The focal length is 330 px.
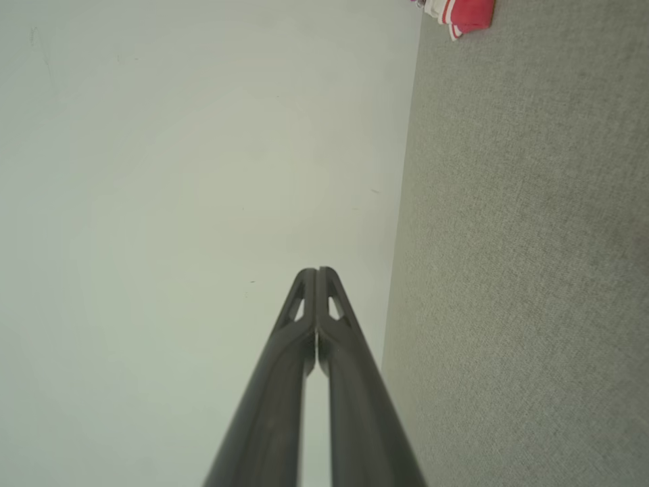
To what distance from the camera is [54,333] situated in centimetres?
69.4

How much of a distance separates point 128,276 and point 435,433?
620 mm

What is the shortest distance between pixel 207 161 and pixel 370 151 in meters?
0.278

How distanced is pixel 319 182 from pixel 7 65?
49.8cm

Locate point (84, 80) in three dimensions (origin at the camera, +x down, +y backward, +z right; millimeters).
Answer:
(-246, -517, -364)

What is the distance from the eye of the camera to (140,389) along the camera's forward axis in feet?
2.389

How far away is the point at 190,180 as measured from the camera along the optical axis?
592 mm

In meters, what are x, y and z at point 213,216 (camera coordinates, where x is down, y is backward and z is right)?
(-0.049, -0.620, -0.205)

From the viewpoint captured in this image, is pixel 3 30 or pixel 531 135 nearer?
pixel 531 135

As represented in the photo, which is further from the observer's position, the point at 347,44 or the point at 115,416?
the point at 115,416

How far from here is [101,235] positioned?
622 millimetres

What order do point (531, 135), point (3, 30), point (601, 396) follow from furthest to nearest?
point (3, 30)
point (531, 135)
point (601, 396)

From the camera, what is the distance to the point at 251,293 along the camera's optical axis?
68.9 cm

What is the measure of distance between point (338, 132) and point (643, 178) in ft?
1.573

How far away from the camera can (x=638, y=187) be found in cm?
12.4

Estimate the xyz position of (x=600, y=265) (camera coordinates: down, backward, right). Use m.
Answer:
(0.009, -0.140, 0.120)

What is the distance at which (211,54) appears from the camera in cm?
51.4

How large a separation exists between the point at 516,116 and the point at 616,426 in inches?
6.54

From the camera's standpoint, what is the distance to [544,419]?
0.168 m

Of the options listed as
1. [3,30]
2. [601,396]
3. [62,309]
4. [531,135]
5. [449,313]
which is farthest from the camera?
[62,309]

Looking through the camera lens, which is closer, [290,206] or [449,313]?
[449,313]

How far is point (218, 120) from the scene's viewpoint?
0.553 meters

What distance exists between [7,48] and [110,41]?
0.495ft
